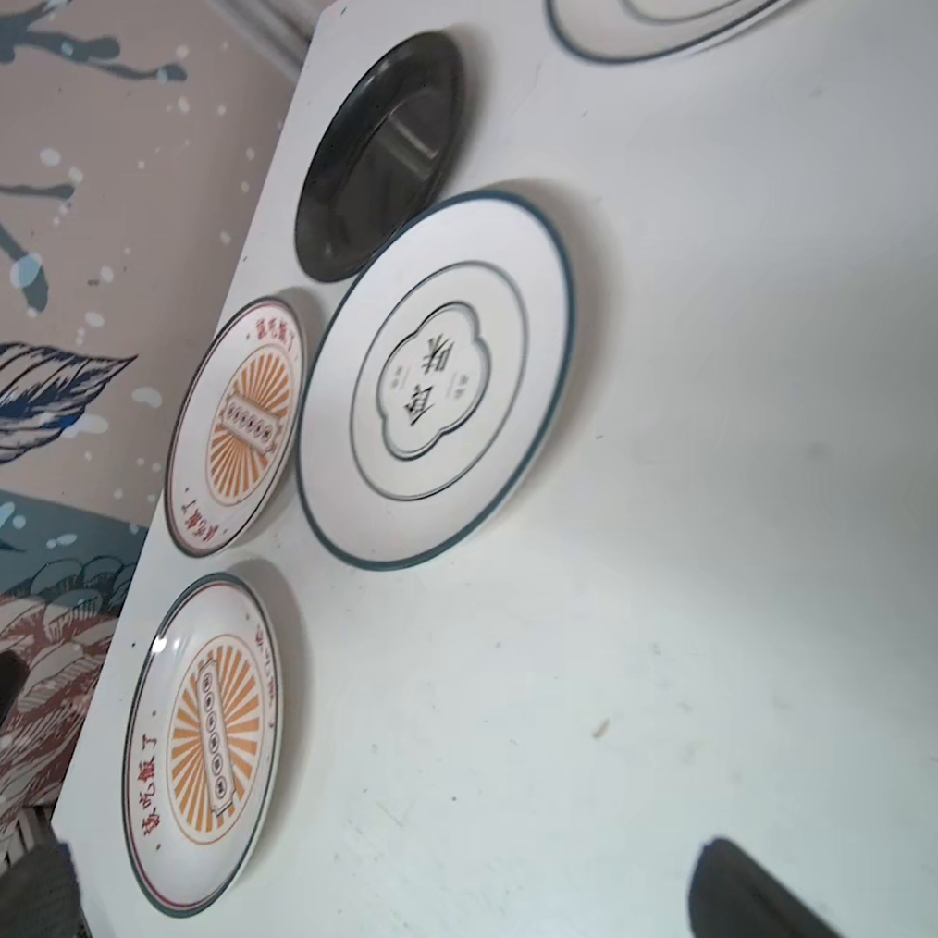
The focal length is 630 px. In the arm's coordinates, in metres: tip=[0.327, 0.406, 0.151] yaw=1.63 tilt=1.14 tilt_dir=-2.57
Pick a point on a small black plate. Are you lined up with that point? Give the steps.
Small black plate: pixel (384, 155)
Going straight down, the gripper lands at: (720, 851)
Gap right in the image ≈ -0.111 m
Gap up in the image ≈ 0.367 m
Image right, in the arm's axes = (cos(yaw), sin(yaw)) = (cos(1.63), sin(1.63)) = (-0.059, 0.998)
Image up, in the arm's axes = (-sin(yaw), cos(yaw)) = (-0.998, -0.059)
Move = gap right × image right + gap up × image up = -0.111 × (-0.059, 0.998) + 0.367 × (-0.998, -0.059) = (-0.360, -0.132) m
Target = tip + move = (0.327, 0.406) + (-0.360, -0.132) = (-0.033, 0.274) m
Distance to move = √((-0.360)² + (-0.132)²) = 0.383 m
Lined up (within 0.02 m)? 0.383 ≥ 0.02, so no
